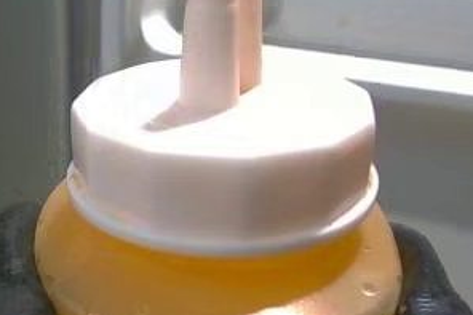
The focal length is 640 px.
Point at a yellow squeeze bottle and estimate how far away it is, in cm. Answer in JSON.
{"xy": [219, 259], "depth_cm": 6.3}
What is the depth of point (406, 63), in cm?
24.1
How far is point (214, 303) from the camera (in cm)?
6.2
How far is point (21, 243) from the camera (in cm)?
7.7
